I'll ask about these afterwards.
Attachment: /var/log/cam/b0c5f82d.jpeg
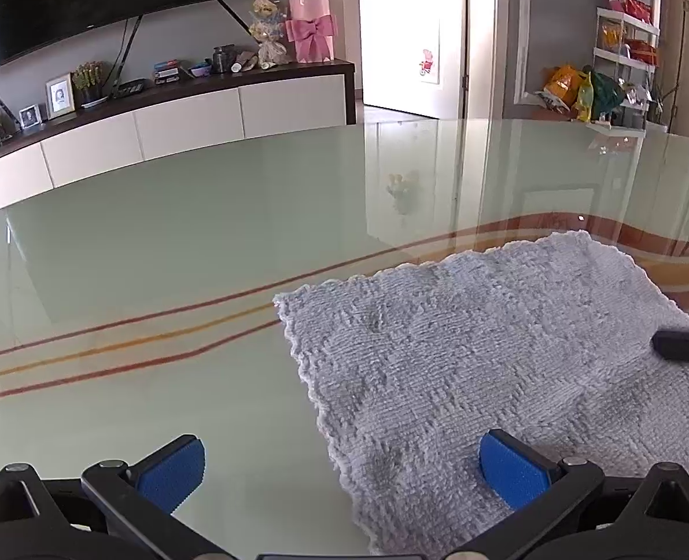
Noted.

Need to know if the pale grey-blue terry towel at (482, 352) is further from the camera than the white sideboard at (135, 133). nope
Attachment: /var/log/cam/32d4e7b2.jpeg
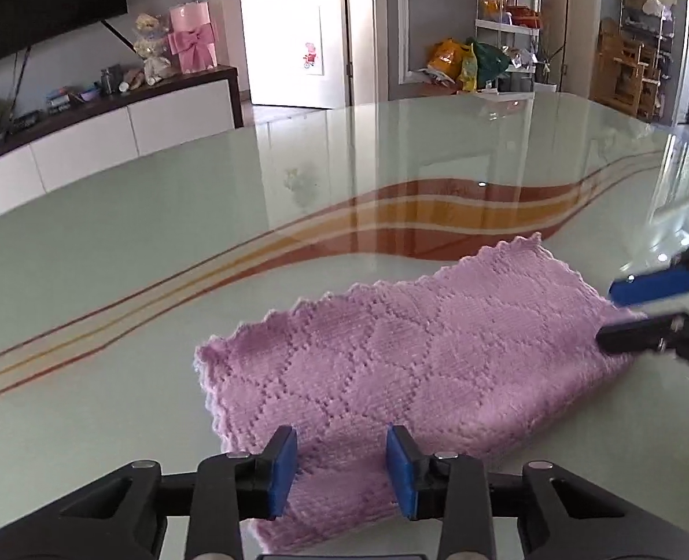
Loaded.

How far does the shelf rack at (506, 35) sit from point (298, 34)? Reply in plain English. Approximately 1.24 m.
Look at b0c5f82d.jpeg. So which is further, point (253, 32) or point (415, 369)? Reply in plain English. Point (253, 32) lies farther out.
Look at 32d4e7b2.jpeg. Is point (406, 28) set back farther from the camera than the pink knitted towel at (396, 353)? yep
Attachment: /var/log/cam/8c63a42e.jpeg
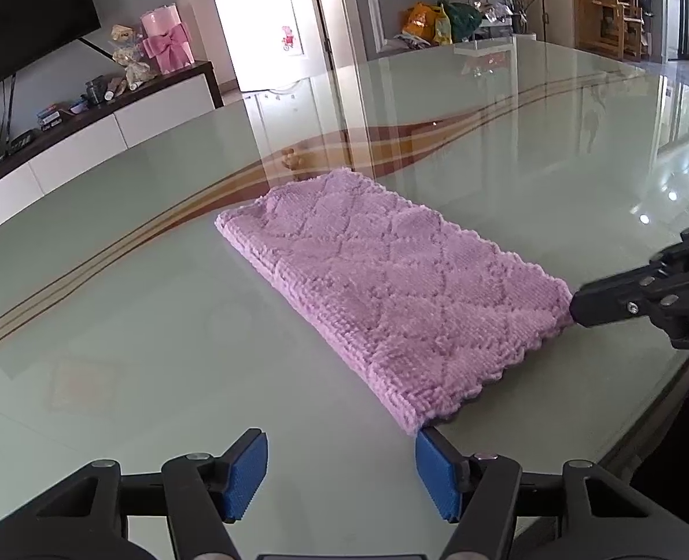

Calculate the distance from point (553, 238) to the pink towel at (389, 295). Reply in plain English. It's about 0.12 m.
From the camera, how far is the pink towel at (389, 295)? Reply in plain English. Maybe 0.21 m.
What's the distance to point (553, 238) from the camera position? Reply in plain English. Estimated at 0.25 m.
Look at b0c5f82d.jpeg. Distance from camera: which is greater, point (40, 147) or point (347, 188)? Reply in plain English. The farther one is point (40, 147).
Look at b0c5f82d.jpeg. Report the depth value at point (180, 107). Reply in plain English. Maybe 1.36 m.
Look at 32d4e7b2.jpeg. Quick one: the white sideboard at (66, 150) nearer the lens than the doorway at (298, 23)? yep
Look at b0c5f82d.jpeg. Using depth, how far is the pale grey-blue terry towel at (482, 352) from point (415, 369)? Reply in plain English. Straight line: 0.03 m.
